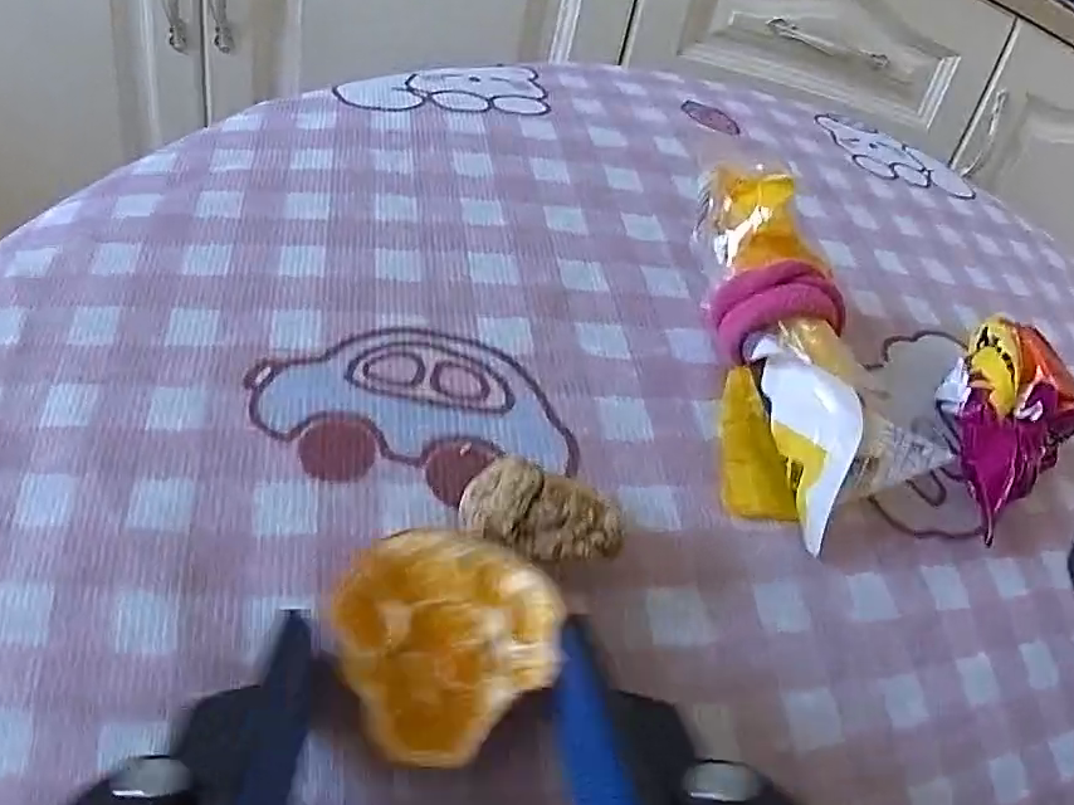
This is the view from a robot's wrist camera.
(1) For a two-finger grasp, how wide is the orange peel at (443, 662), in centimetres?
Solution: About 3.6 centimetres.
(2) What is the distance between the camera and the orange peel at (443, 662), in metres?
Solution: About 0.120 metres.
